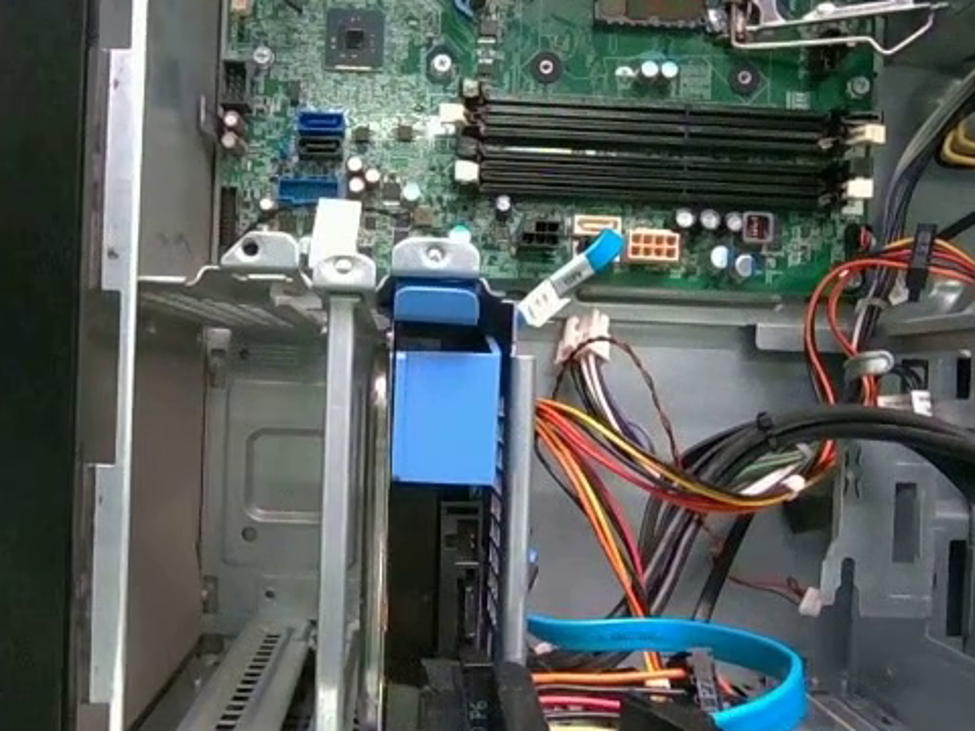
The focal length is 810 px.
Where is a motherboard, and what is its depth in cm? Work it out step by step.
Position in the image: (494, 65)
Endpoints: (220, 91), (870, 91)
Size in the image = 870 - 220 = 650 px
True size ≈ 24.5 cm
Distance = focal length * true size / size in the image = 810 * 24.5 / 650 = 30.5 cm
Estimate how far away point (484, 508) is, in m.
0.167
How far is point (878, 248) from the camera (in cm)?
30.4
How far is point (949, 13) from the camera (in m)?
0.278
